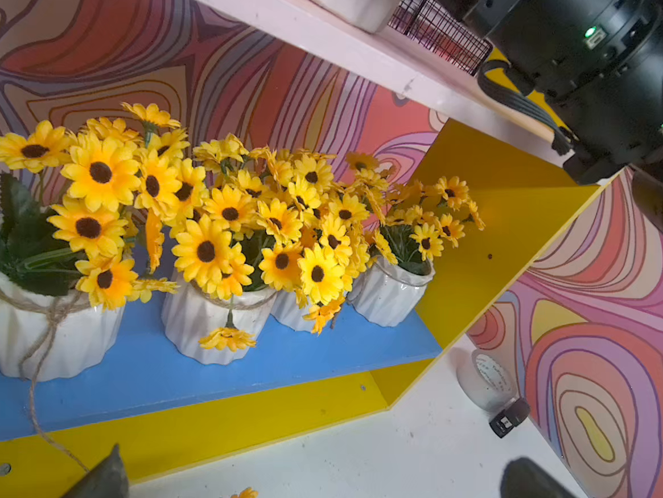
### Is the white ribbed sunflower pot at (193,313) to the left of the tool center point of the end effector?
yes

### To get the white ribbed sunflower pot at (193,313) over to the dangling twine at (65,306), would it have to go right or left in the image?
left

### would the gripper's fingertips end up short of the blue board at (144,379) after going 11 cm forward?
yes

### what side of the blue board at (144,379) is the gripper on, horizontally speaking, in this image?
right

